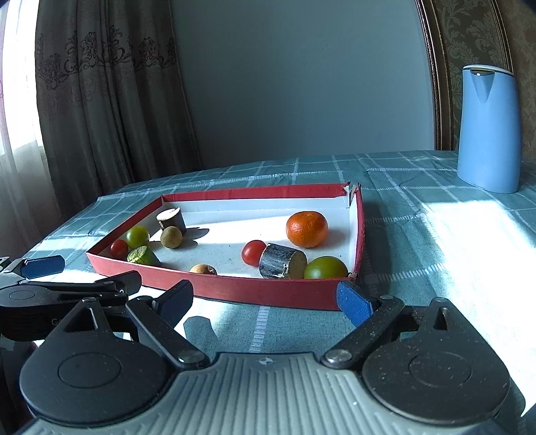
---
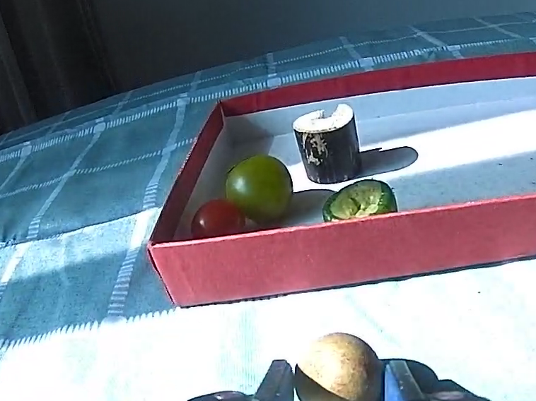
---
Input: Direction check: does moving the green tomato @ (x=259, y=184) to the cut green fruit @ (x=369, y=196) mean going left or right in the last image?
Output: right
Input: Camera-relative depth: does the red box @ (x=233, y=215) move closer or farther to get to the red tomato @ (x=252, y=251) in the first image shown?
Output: closer
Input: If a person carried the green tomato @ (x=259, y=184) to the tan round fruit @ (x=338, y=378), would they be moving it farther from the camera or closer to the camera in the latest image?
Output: closer
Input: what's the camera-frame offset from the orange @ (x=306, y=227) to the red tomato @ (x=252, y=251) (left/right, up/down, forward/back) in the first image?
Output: 5.5 cm to the left, 2.4 cm down, 0.8 cm back
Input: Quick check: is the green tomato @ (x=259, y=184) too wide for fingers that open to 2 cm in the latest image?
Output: yes
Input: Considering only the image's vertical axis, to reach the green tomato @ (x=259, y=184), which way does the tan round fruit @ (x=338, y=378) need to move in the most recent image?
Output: up
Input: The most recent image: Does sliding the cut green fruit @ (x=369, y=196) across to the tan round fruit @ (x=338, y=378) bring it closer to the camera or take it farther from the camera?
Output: closer
